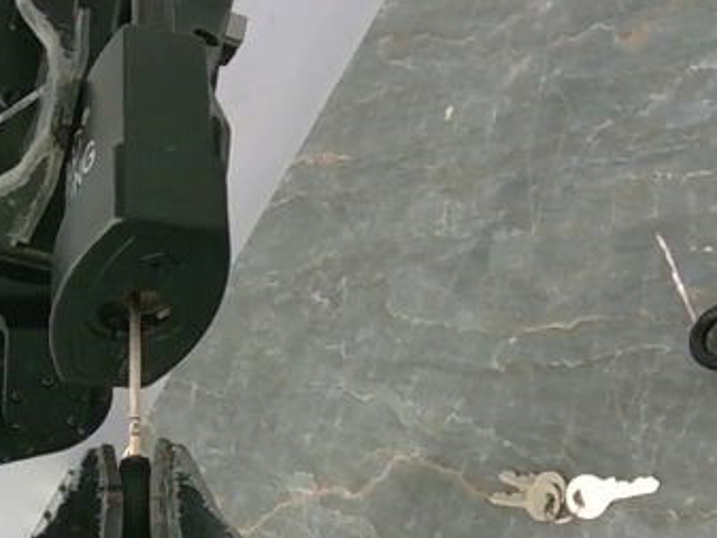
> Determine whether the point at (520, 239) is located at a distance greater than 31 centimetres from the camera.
Yes
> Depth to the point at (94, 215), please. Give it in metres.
About 0.152 metres
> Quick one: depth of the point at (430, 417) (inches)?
About 21.0 inches
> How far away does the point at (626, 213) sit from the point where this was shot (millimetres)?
About 510 millimetres
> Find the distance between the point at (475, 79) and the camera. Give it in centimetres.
About 64.6 centimetres
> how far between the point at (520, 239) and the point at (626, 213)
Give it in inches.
About 2.4 inches
